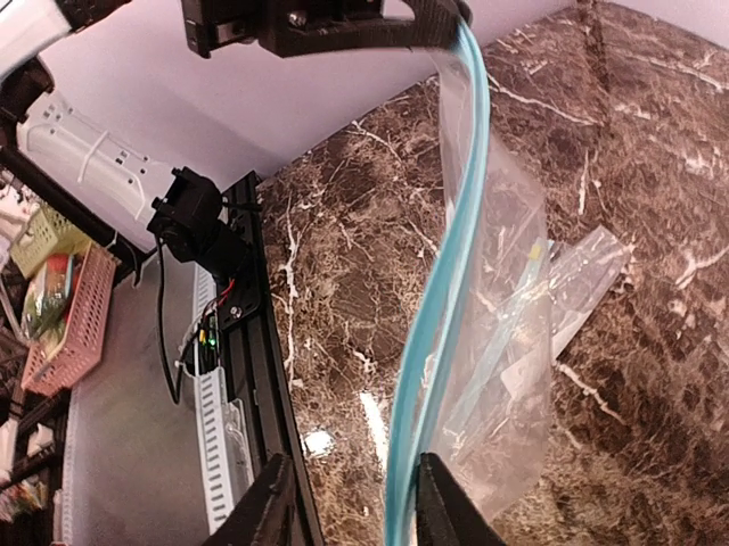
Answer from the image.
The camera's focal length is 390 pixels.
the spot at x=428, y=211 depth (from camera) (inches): 15.8
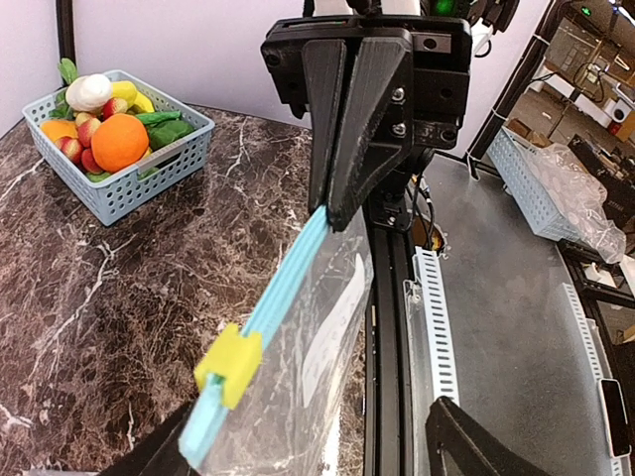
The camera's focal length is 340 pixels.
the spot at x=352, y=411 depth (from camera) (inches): 13.1
